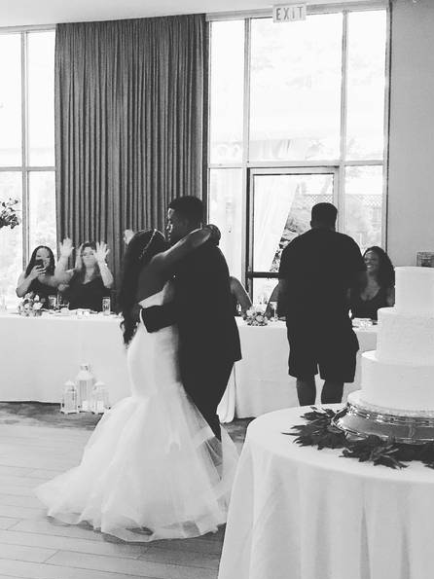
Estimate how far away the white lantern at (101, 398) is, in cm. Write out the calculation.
Edge pixels: (100, 381), (99, 415)
Real span ≈ 28.7 cm
Apparent span = √((100 − 99)² + (415 − 381)²) = 34 px
Focal length ≈ 920 px
Depth = focal length × real span / apparent span = 920 × 28.7 / 34 = 776.6 cm
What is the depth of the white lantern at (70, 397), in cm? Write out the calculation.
Edge pixels: (69, 380), (69, 414)
Real span ≈ 29.2 cm
Apparent span = 414 − 380 = 34 px
Depth = focal length × real span / apparent span = 920 × 29.2 / 34 = 790.1 cm
